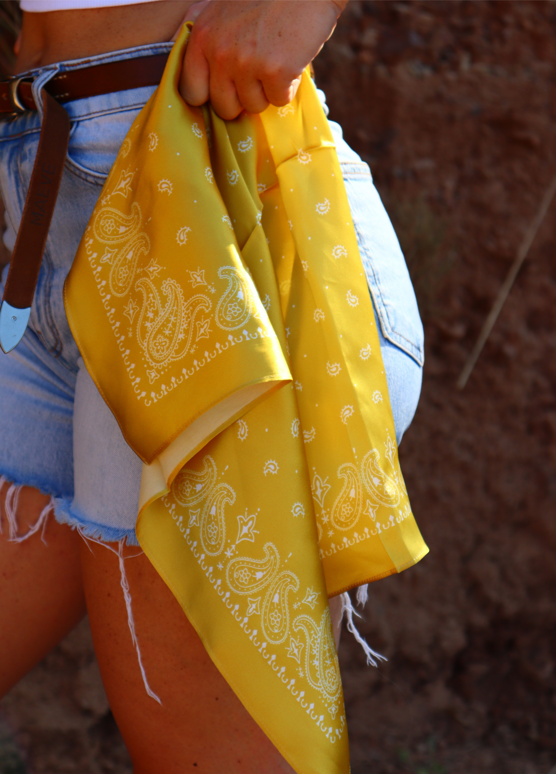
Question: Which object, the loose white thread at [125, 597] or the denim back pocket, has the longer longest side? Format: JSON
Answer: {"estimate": "denim back pocket"}

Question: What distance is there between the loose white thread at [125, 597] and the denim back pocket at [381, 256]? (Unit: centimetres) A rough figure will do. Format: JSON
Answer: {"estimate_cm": 30}

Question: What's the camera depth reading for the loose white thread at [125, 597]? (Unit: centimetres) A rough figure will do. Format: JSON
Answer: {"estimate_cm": 65}

